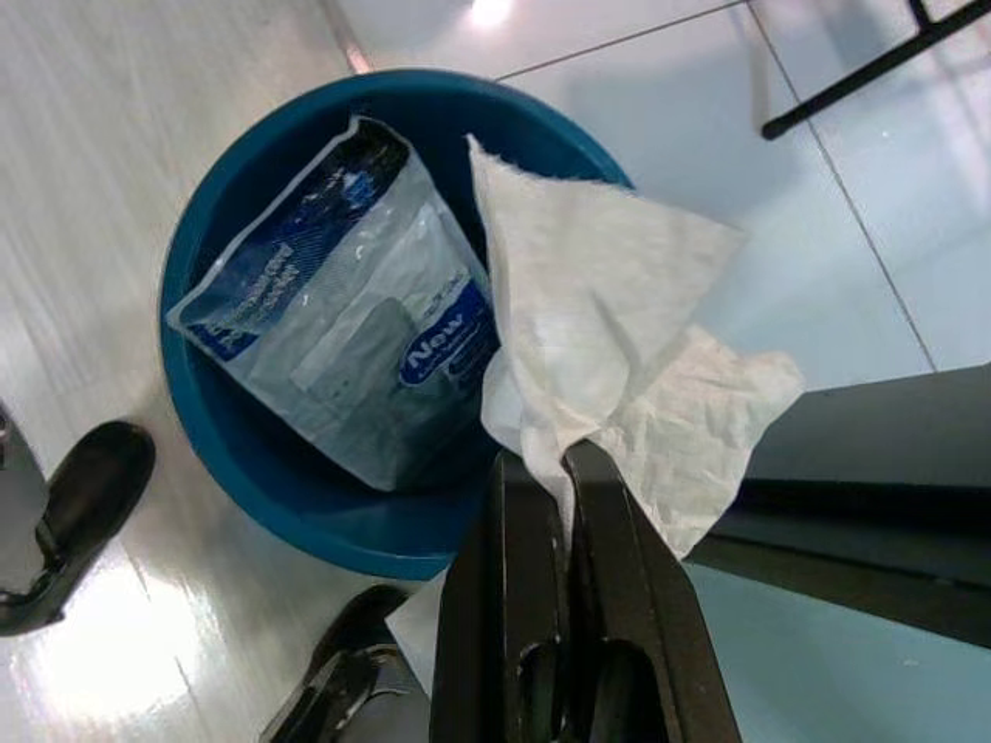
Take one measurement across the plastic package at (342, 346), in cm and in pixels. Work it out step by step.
True size ≈ 18.2 cm
Edges: (281, 416), (454, 218)
Size in the image = sqrt((454 - 281)^2 + (416 - 218)^2) = 263 px
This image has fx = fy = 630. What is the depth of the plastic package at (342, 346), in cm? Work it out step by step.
Distance = focal length * true size / size in the image = 630 * 18.2 / 263 = 43.6 cm
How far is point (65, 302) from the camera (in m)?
0.589
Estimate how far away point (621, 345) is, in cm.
10.7
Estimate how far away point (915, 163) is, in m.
0.833
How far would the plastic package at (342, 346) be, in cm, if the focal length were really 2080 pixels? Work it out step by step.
Distance = focal length * true size / size in the image = 2080 * 18.2 / 263 = 143.9 cm
